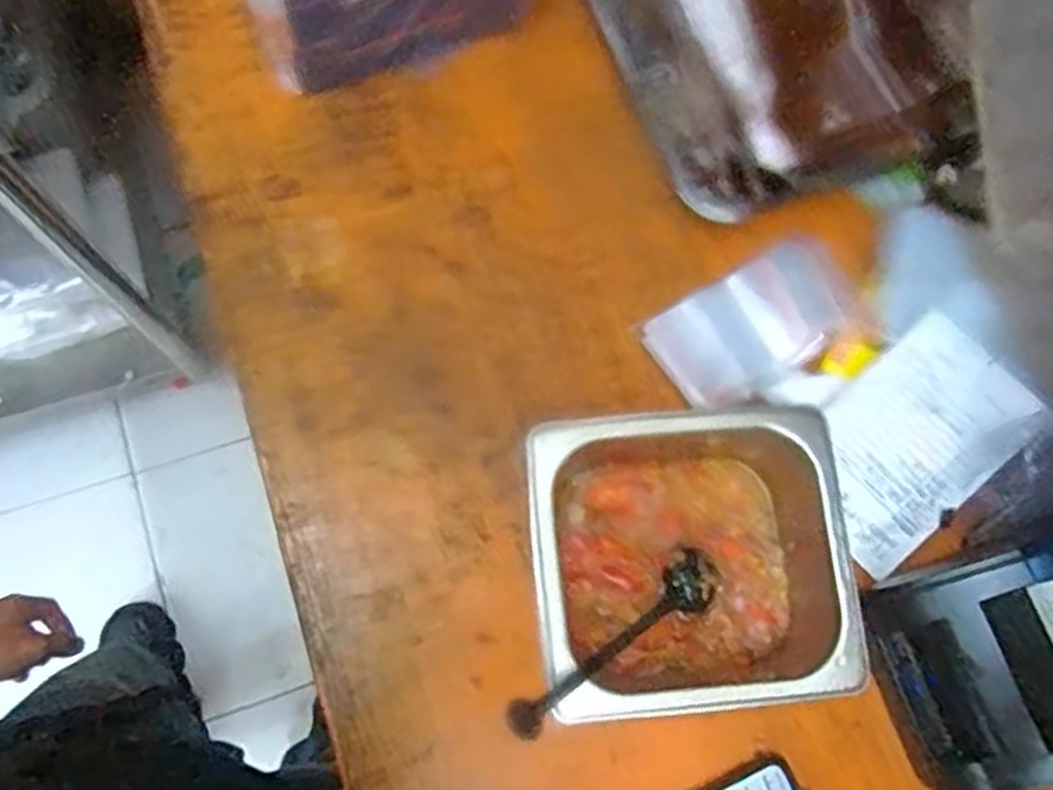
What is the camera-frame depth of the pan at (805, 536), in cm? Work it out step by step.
Opposite edges: (531, 566), (851, 566)
Physical size across the view ≈ 18.9 cm
Size in pixels = 851 − 531 = 320 px
Focal length ≈ 860 px
Depth = focal length × physical size / size in pixels = 860 × 18.9 / 320 = 50.8 cm
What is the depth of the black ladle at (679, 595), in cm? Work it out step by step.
Opposite edges: (519, 738), (712, 562)
Physical size across the view ≈ 14.1 cm
Size in pixels = √((712 − 519)² + (738 − 562)²) = 261 px
Depth = focal length × physical size / size in pixels = 860 × 14.1 / 261 = 46.5 cm
